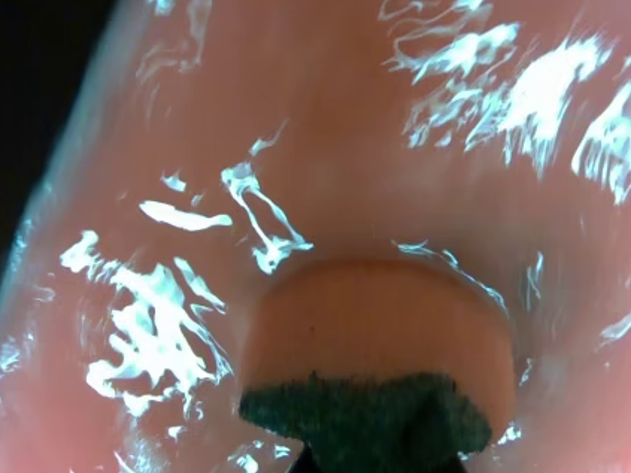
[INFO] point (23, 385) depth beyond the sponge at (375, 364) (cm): 3
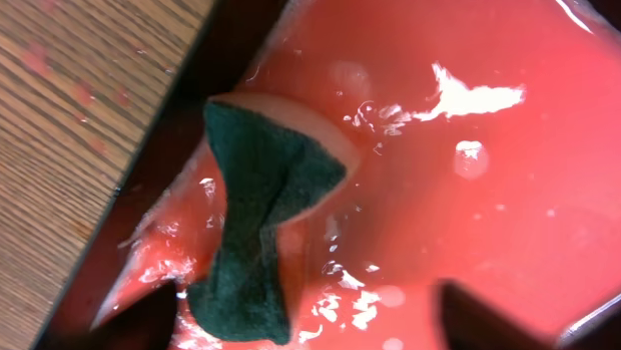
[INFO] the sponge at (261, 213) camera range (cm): 11
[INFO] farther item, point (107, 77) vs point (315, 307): point (315, 307)
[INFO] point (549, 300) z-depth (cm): 14
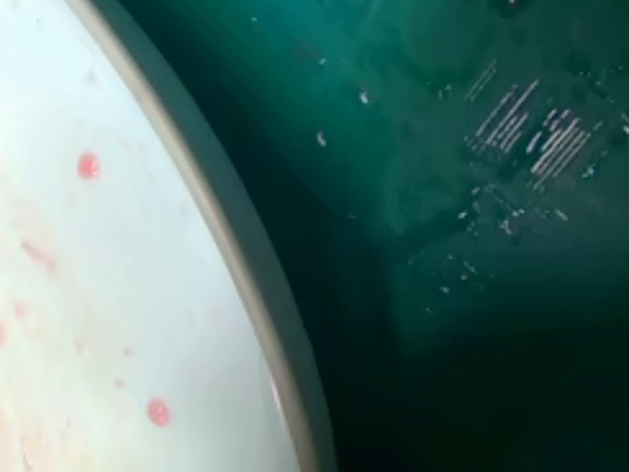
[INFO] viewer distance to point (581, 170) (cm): 8
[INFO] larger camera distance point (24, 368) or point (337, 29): point (24, 368)
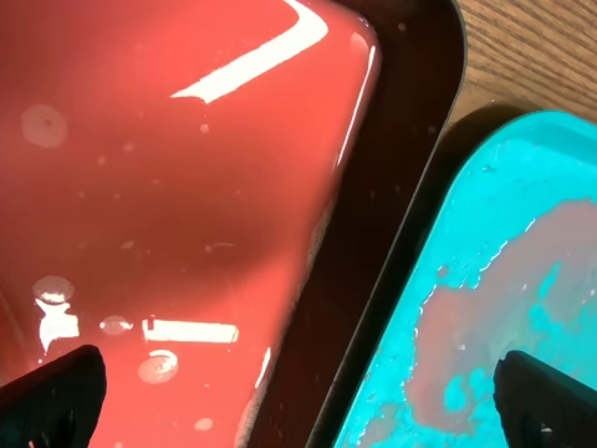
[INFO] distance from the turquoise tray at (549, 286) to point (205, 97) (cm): 23
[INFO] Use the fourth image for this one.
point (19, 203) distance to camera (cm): 13
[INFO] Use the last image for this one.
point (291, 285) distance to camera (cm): 18
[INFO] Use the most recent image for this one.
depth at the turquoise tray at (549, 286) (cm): 24
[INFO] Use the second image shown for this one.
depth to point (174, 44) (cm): 12
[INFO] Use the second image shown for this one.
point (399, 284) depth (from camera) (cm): 14
